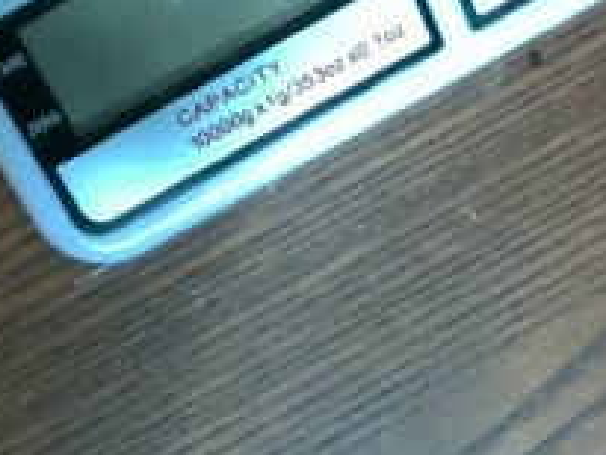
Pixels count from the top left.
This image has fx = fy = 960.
Query: Estimate the distance between the camera and pixel (592, 98).
Result: 18.9 centimetres or so.
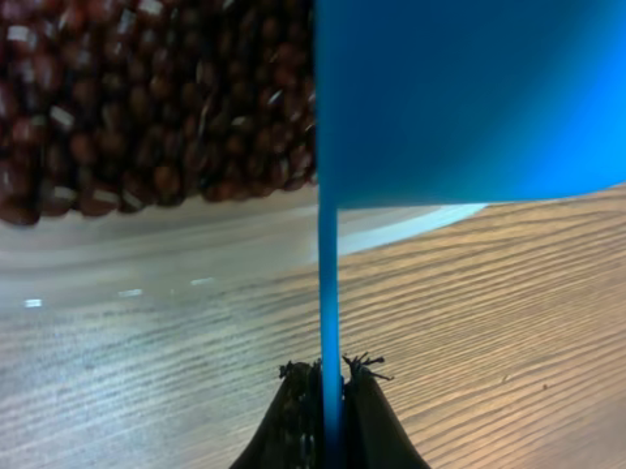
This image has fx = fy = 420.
Query: Estimate the distance between the camera and pixel (253, 343).
Result: 18.7 centimetres or so.
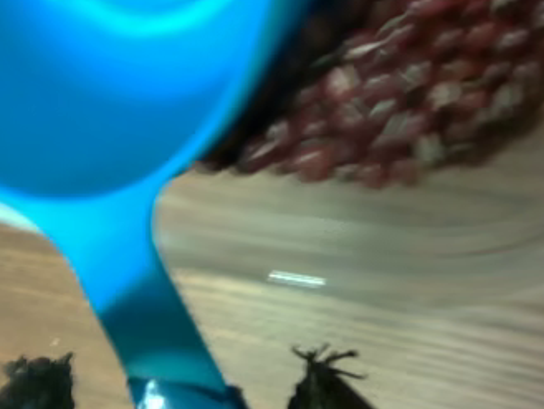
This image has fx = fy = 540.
Query: Estimate the distance between the camera and pixel (179, 277).
Result: 20.7 centimetres or so.
